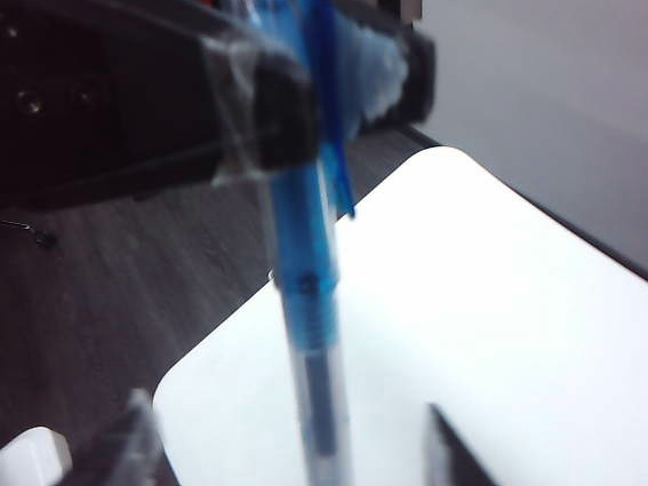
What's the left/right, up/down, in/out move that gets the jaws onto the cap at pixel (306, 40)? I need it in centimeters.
Right 0cm / up 6cm / forward 2cm.
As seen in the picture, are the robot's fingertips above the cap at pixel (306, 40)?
No.
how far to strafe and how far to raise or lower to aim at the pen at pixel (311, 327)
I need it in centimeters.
Right 0cm / up 1cm.
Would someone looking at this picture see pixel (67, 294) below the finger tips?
No.
